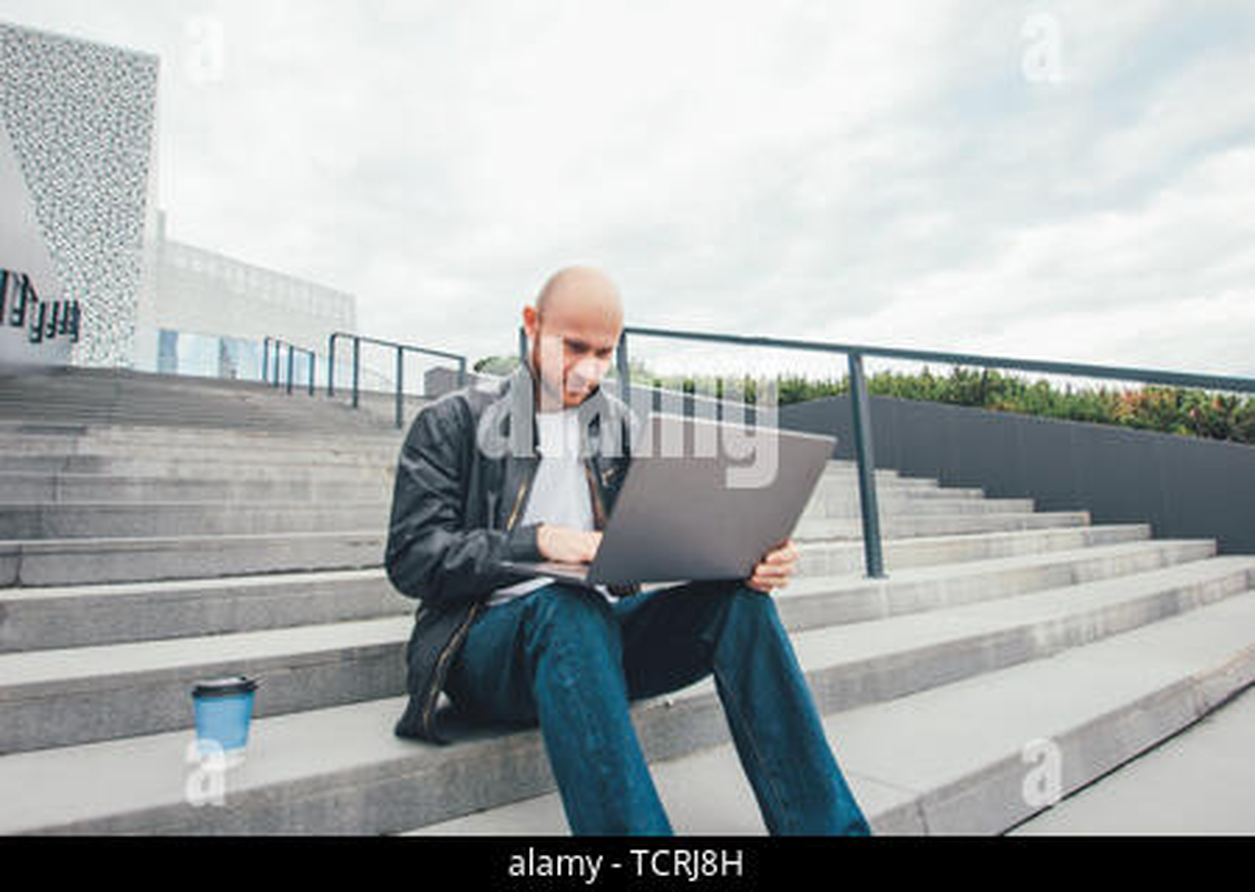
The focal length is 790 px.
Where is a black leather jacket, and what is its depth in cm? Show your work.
Pixel: (478, 517)
Edge pixels: (397, 734), (531, 374)
Size in the image = √((531 − 397)² + (734 − 374)²) = 384 px
Physical size ≈ 60.4 cm
Distance from the camera = focal length × physical size / size in the image = 790 × 60.4 / 384 = 124.3 cm
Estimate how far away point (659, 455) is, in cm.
100.8
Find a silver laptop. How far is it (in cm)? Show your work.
Pixel: (701, 503)
Edge pixels: (522, 575), (835, 441)
Size in the image = √((835 − 522)² + (575 − 441)²) = 340 px
Physical size ≈ 47.4 cm
Distance from the camera = focal length × physical size / size in the image = 790 × 47.4 / 340 = 110.1 cm
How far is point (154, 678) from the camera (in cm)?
130.4
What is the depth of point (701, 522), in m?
1.112
